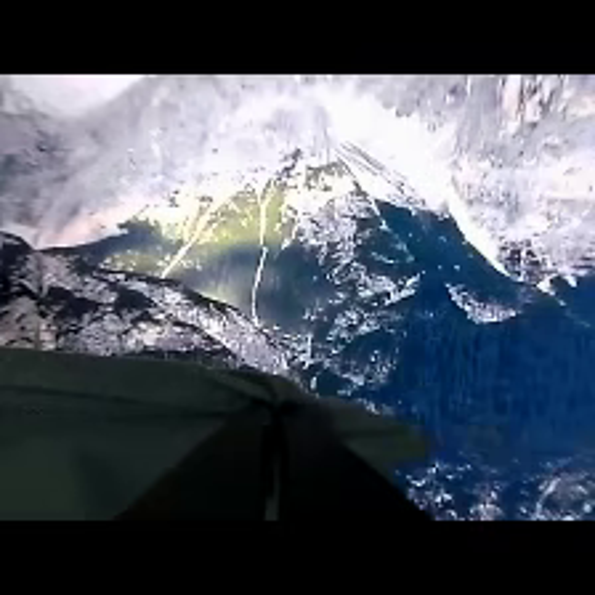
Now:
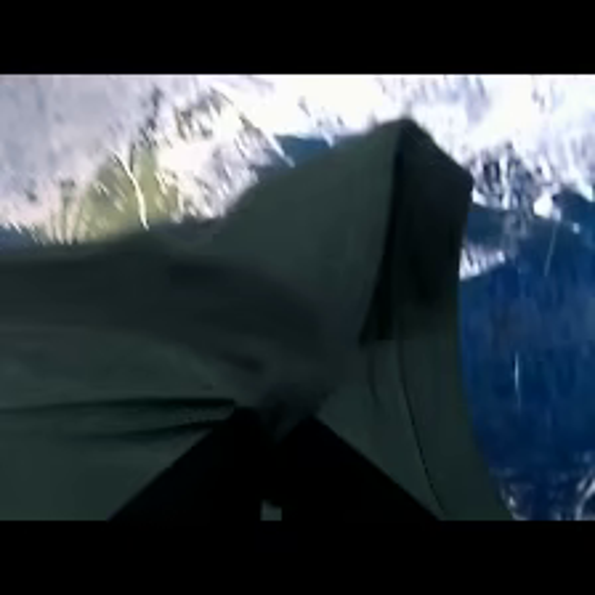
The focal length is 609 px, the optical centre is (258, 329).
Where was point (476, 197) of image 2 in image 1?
[503, 271]
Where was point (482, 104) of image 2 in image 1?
[515, 214]
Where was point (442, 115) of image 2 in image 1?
[490, 215]
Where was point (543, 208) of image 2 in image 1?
[543, 286]
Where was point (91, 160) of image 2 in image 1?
[232, 187]
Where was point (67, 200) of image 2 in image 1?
[202, 210]
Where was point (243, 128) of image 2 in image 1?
[354, 190]
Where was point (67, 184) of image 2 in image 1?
[206, 199]
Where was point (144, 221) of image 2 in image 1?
[261, 239]
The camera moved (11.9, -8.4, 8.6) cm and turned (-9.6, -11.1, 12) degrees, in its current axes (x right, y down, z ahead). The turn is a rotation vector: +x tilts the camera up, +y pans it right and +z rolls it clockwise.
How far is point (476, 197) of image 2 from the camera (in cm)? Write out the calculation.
Match in image 1: (503, 271)
Lens distortion: small
Corrected for the turn = (503, 271) rotated by (9.6, 11.1, -12) degrees = (634, 82)
Shift in x = 634 − 476 = 158 px
Pixels from centre = 634 − 258 = 376 px
Depth = (focal length × move right − pixels from centre × move ahead) / shift = (609 × 11.9 − 376 × 8.6) / 158 = (7247.1 − 3233.6) / 158 = 4013.5 / 158 = 25.4 cm
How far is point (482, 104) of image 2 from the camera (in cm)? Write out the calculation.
Match in image 1: (515, 214)
Lens distortion: small
Corrected for the turn = (515, 214) rotated by (9.6, 11.1, -12) degrees = (641, 10)
Shift in x = 641 − 482 = 159 px
Pixels from centre = 641 − 258 = 383 px
Depth = (focal length × move right − pixels from centre × move ahead) / shift = (609 × 11.9 − 383 × 8.6) / 159 = (7247.1 − 3293.8) / 159 = 3953.3 / 159 = 24.9 cm
